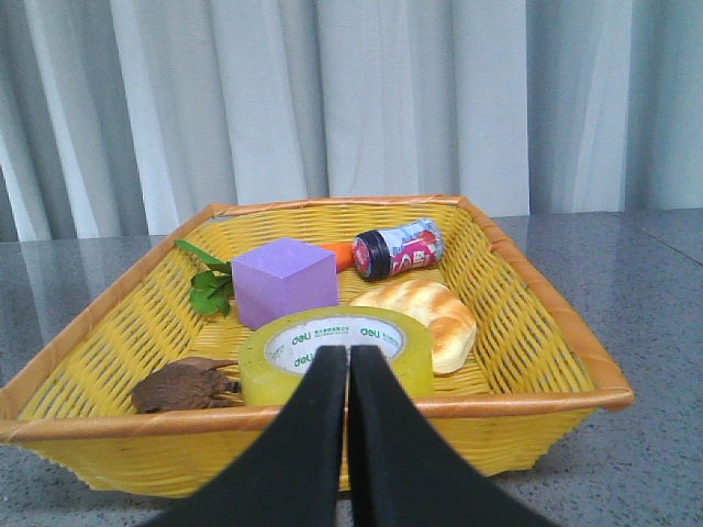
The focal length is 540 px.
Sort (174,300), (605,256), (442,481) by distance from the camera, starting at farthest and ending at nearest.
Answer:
(605,256)
(174,300)
(442,481)

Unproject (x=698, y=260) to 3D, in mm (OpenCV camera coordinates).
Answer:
(357, 10, 557)

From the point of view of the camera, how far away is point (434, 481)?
0.07 m

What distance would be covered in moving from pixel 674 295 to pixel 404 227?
9.65 inches

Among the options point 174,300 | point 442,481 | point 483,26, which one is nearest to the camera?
point 442,481

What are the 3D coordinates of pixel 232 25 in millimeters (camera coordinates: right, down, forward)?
(-138, -268, 648)

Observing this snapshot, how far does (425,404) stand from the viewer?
0.23 metres

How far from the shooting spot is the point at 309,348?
343 mm

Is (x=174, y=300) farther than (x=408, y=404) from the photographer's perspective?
Yes

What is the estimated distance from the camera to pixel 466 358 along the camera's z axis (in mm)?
371

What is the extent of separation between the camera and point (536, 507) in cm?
26.2

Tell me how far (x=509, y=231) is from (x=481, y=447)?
1.516 feet

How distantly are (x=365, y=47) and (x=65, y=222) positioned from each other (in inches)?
19.63

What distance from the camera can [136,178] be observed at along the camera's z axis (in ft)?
2.50

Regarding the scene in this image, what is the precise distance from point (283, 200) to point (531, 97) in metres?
0.36

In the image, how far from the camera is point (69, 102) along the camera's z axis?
2.308 feet

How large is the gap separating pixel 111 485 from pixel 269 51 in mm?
538

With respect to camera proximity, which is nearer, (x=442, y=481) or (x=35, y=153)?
(x=442, y=481)

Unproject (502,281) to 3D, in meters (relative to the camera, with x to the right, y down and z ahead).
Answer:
(0.113, 0.022, 0.395)

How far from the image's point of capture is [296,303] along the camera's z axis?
1.338 feet

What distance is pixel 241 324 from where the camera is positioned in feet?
1.47

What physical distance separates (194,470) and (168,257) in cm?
22.8

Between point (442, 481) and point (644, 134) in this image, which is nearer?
point (442, 481)
